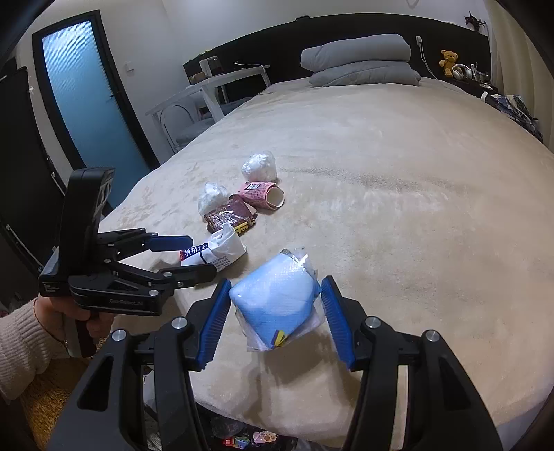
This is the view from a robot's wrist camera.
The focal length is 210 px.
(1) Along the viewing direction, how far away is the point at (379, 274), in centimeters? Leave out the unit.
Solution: 17.3
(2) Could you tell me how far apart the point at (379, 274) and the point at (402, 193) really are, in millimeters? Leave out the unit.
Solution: 118
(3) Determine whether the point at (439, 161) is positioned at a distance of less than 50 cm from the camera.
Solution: Yes.
